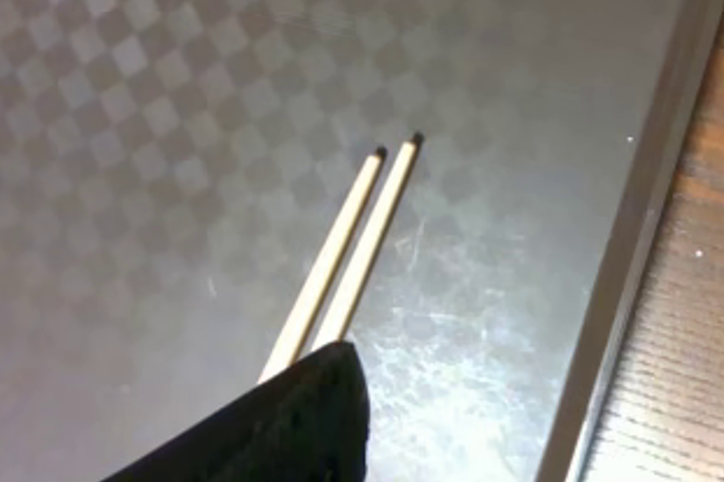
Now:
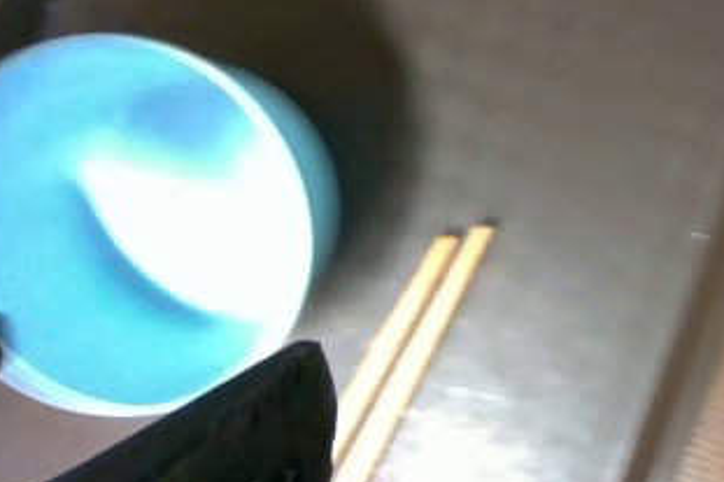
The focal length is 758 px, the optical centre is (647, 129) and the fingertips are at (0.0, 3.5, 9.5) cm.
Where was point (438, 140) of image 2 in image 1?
[360, 57]
